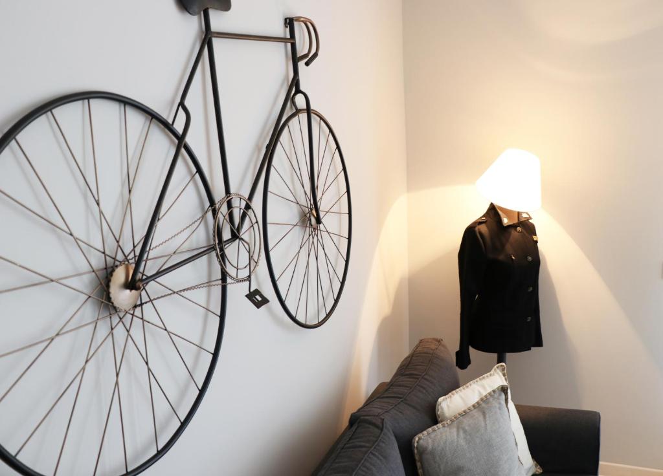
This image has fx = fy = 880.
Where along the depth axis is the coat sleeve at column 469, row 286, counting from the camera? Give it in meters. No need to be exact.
3.5 meters
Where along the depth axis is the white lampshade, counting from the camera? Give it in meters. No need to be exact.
3.4 meters
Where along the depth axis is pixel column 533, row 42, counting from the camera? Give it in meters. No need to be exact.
3.6 meters
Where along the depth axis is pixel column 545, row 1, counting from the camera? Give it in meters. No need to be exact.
3.6 meters
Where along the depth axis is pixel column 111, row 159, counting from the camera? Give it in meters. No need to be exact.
2.0 meters
